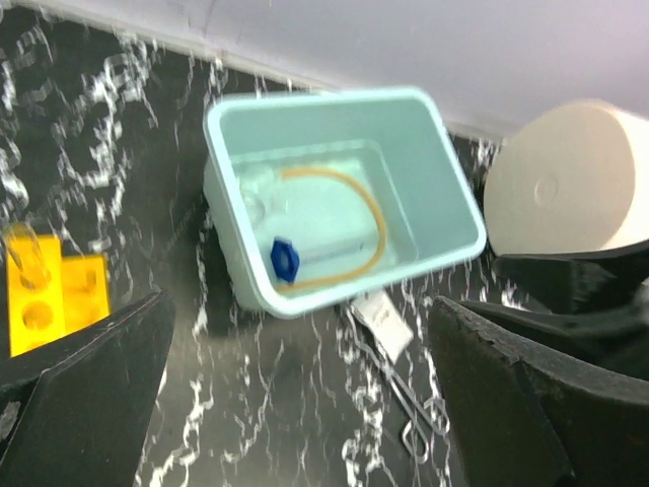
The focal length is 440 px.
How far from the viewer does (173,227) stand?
19.78 inches

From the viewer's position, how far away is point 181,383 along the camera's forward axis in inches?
18.00

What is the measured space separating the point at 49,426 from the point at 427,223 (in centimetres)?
53.7

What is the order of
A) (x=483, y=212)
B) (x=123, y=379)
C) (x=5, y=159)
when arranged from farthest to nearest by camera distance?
(x=483, y=212), (x=5, y=159), (x=123, y=379)

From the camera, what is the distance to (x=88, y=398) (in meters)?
0.090

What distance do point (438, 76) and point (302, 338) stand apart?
0.449 meters

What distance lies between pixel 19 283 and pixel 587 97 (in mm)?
837

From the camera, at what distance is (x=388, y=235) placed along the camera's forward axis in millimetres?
629

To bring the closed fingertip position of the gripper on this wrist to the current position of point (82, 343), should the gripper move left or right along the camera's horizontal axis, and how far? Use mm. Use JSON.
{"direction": "left", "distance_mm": 45}

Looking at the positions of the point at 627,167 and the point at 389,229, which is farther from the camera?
the point at 389,229

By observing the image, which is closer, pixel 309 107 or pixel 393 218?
pixel 309 107

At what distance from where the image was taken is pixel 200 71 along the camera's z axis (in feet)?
1.901

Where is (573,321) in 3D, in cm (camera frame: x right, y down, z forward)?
(13.4, 4.2, 24.0)

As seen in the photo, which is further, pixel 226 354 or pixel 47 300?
pixel 226 354

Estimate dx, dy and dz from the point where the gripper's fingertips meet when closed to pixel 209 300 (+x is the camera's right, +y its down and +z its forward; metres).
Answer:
(-0.123, 0.046, 0.347)

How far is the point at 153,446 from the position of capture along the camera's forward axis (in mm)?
428

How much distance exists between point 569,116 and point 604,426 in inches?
24.93

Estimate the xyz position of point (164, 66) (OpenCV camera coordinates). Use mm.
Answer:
(-207, -230, 559)

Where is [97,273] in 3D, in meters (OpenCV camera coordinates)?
(-0.233, 0.031, 0.439)

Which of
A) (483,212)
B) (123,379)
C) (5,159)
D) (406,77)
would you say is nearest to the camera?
(123,379)

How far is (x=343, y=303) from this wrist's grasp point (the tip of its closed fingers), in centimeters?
42.3

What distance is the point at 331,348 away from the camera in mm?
546

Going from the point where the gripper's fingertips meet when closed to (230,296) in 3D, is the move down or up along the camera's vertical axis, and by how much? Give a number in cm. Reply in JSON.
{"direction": "down", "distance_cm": 4.3}

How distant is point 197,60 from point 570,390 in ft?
2.018

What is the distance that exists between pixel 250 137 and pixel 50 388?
1.411ft

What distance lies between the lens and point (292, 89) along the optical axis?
0.640 meters

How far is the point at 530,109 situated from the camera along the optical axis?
76.3 centimetres
